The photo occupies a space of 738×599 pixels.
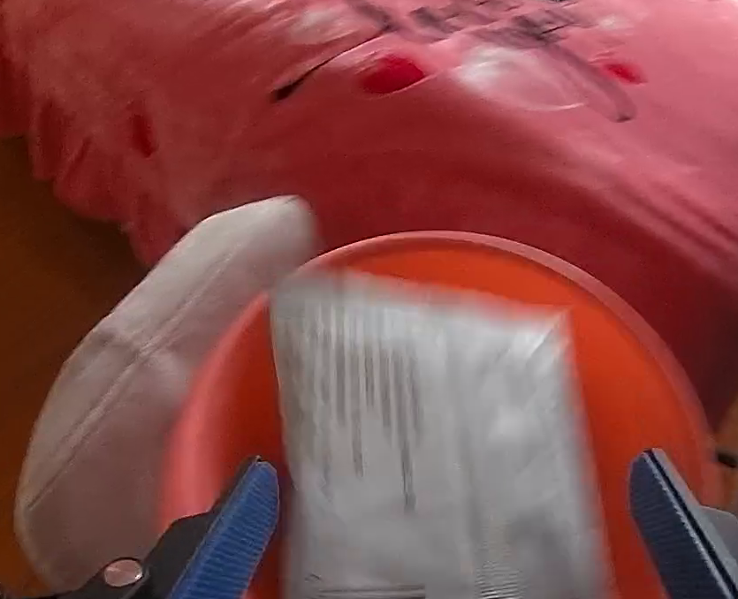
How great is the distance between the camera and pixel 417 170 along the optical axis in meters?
0.35

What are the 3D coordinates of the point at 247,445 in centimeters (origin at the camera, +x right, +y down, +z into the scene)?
(-4.7, 5.4, 19.5)

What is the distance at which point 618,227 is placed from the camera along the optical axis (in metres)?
0.30

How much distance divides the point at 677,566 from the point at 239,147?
16.34 inches

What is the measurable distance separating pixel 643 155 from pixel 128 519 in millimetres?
393

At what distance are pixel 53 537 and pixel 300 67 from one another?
1.167 ft

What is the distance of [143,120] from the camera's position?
1.612ft

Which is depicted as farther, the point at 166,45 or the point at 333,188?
the point at 166,45

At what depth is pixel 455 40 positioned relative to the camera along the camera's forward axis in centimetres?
42.1

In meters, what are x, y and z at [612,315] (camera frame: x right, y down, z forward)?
(0.110, 0.007, 0.229)

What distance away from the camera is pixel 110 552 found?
0.21m

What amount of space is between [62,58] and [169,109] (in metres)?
0.26

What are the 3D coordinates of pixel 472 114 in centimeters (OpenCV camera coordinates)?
(6.5, -12.3, 33.9)

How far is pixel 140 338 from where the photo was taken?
235mm

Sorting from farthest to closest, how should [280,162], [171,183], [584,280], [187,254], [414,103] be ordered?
[171,183] → [280,162] → [414,103] → [187,254] → [584,280]

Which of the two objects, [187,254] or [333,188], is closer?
[187,254]

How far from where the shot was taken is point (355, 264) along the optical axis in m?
0.23

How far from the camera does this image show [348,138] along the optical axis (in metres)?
0.37

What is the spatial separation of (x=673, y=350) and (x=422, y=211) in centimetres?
18.5

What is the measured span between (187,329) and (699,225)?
0.31m

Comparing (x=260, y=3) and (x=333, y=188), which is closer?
(x=333, y=188)

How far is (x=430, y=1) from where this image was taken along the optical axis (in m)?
0.49

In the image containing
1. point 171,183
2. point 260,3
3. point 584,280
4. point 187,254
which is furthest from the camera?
point 171,183
